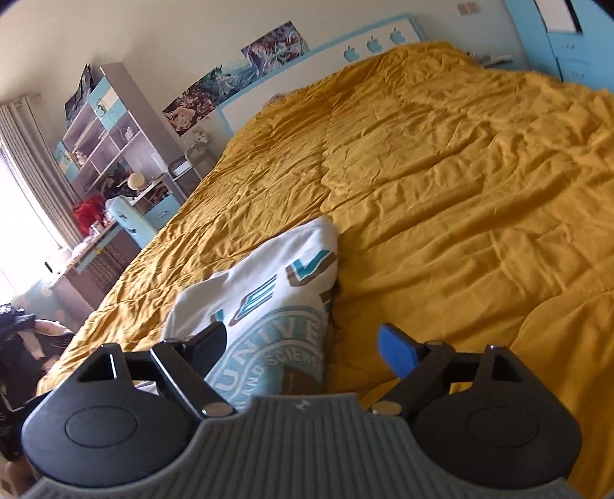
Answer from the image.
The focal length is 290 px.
Tell me how far into the scene the point at column 219, row 171 sits, measured from the camera.
1. 96 inches
2. 163 inches
3. 57 inches
Answer: 3
How far off is the quilt at column 460, row 191 from whoever took this picture?
1. 12 inches
2. 18 inches
Answer: 1
quick check: the point at column 291, row 351 or the point at column 184, row 60 closer to cam?
1. the point at column 184, row 60
2. the point at column 291, row 351
Answer: 2
What's the as-the-crow-flies distance from the point at column 103, row 219 to the quilt at column 460, row 191?
1. 105 inches
2. 58 inches
3. 190 inches
4. 32 inches
Answer: 1
